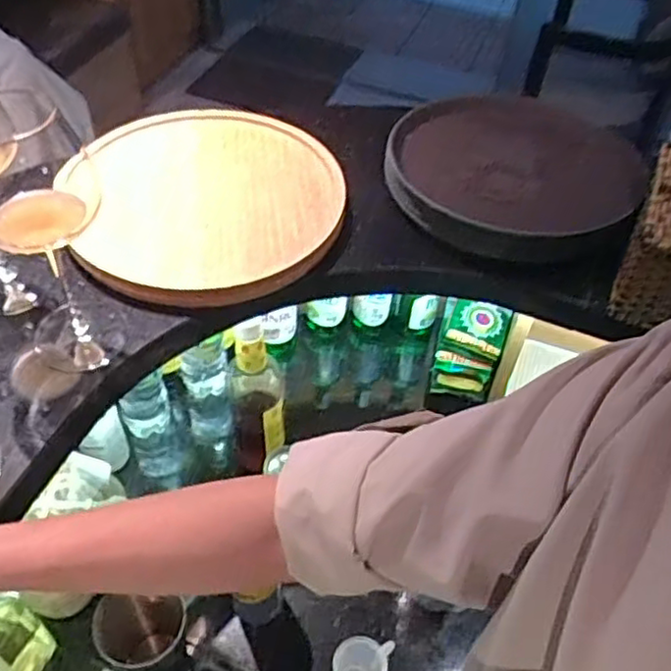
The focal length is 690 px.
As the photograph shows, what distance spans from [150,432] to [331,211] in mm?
399

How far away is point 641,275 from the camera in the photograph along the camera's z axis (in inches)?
23.49

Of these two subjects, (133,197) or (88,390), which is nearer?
(88,390)

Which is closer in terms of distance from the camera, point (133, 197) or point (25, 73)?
point (133, 197)

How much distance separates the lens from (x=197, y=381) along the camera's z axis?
3.015 ft

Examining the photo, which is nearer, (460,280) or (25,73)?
(460,280)

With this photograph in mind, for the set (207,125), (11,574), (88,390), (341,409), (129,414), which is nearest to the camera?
(11,574)

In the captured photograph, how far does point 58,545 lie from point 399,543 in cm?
22.2

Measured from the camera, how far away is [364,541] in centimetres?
38.6

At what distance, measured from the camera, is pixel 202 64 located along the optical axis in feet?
8.787

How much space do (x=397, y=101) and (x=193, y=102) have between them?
2.588 ft

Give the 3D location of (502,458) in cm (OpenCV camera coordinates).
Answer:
(8.4, 6.2, 34.9)

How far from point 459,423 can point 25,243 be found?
330 mm

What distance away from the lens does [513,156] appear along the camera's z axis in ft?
2.382

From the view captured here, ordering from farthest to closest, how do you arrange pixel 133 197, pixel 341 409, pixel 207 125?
pixel 341 409 → pixel 207 125 → pixel 133 197

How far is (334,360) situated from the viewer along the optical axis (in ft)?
3.407

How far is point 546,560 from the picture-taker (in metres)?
0.327

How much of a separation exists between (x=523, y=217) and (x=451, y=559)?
44.3 centimetres

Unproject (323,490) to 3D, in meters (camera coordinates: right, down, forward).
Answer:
(-0.007, 0.093, 0.413)

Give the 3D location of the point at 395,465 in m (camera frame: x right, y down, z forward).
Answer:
(0.034, 0.074, 0.395)

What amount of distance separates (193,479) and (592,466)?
2.588ft

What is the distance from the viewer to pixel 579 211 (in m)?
0.706

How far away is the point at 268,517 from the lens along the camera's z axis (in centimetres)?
44.0
